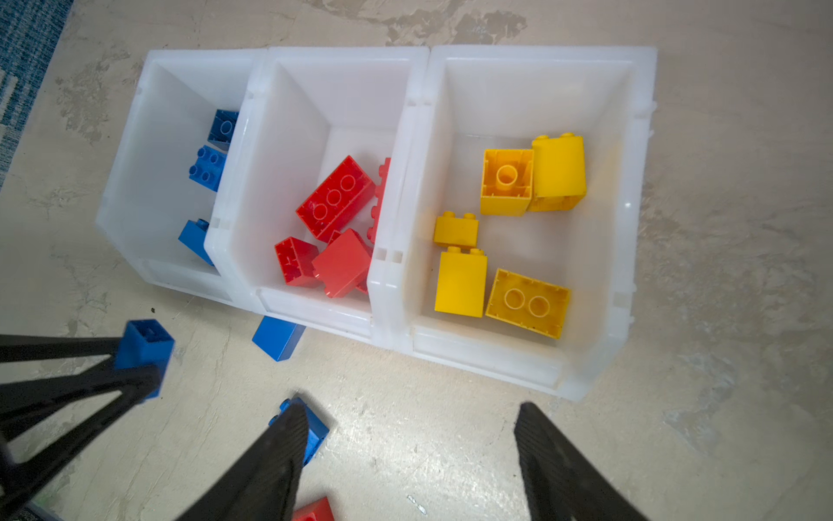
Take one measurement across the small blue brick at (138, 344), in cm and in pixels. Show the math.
Physical span ≈ 3.4 cm
Edge pixels: (120, 341), (172, 352)
Span in the image = √((172 - 120)² + (352 - 341)²) = 53 px
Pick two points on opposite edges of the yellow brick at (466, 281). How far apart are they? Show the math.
Physical span ≈ 3.2 cm
Edge pixels: (438, 278), (485, 284)
Span in the image = √((485 - 438)² + (284 - 278)²) = 47 px
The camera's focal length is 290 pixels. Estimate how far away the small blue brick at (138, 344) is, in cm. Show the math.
Distance = focal length · physical span / span in the image = 290 · 3.4 / 53 = 18.6 cm
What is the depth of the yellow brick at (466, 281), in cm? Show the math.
Distance = focal length · physical span / span in the image = 290 · 3.2 / 47 = 19.7 cm
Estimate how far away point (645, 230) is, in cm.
20.8
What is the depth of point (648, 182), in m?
0.213
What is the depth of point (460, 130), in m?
0.237
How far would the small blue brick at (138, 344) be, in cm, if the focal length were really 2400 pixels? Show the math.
Distance = focal length · physical span / span in the image = 2400 · 3.4 / 53 = 154.0 cm
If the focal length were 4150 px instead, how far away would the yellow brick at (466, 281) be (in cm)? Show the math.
Distance = focal length · physical span / span in the image = 4150 · 3.2 / 47 = 282.6 cm
